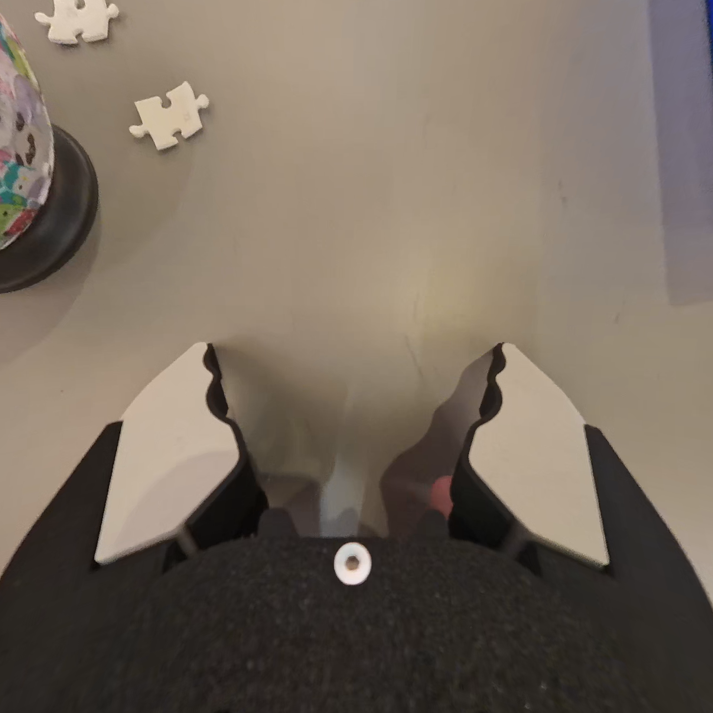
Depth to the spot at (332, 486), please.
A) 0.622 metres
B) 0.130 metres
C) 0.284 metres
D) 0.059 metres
B) 0.130 metres

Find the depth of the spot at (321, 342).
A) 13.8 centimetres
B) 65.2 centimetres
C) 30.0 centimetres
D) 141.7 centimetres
A) 13.8 centimetres

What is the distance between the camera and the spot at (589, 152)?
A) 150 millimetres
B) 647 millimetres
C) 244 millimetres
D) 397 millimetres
A) 150 millimetres

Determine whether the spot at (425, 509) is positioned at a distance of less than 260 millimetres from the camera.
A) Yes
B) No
A) Yes

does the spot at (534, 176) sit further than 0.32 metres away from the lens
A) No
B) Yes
A) No

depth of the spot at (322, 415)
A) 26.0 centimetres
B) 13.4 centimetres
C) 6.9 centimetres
B) 13.4 centimetres

